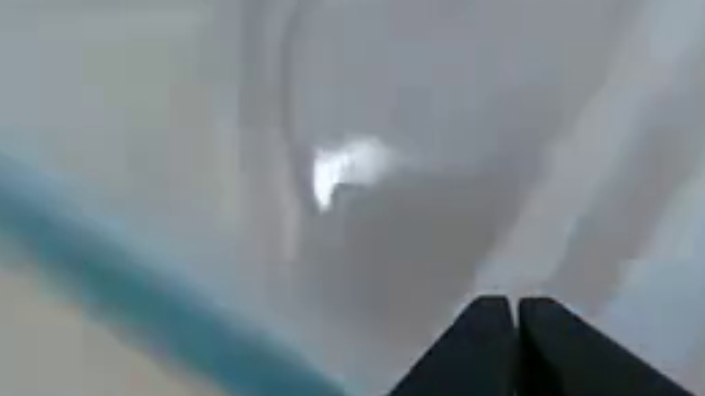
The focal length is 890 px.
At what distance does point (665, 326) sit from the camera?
17.0cm

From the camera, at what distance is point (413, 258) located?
7.24 inches

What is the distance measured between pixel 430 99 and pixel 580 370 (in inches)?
4.38

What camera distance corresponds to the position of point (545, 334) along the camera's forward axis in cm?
9.1

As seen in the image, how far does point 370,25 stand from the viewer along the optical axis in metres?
0.19

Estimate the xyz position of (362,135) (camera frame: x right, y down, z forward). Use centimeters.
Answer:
(0.2, -1.3, 18.6)

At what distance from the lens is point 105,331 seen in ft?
0.61

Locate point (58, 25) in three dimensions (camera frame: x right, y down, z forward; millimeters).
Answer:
(-61, -36, 193)

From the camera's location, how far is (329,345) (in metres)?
0.18

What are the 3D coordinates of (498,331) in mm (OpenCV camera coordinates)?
(16, 14, 92)

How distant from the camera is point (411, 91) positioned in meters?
0.19

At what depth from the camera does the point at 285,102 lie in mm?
188

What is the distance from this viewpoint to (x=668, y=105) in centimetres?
17.8
